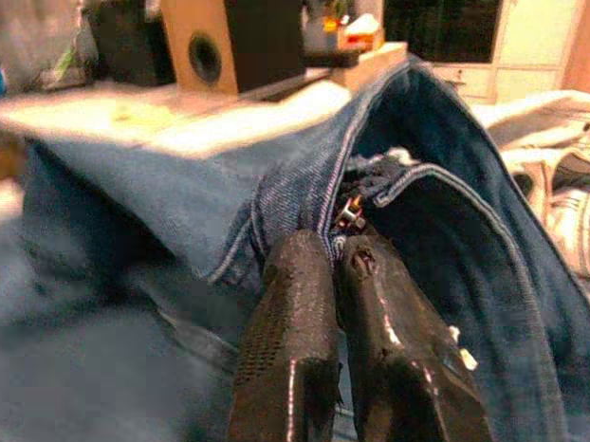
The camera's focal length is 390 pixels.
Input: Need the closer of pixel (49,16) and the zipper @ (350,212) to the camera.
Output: The zipper @ (350,212).
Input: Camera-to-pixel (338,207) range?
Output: About 10.6 cm.
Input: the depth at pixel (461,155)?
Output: About 15.2 cm.
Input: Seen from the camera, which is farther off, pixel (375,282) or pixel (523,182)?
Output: Pixel (523,182).
